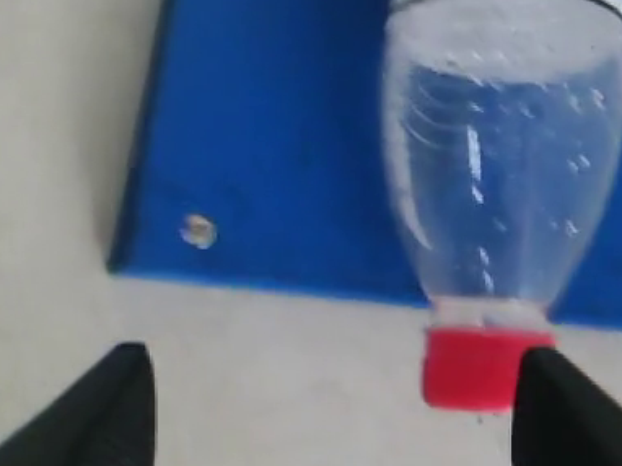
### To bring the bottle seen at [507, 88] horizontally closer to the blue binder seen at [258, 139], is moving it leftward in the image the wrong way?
no

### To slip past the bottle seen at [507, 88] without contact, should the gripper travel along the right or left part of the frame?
left

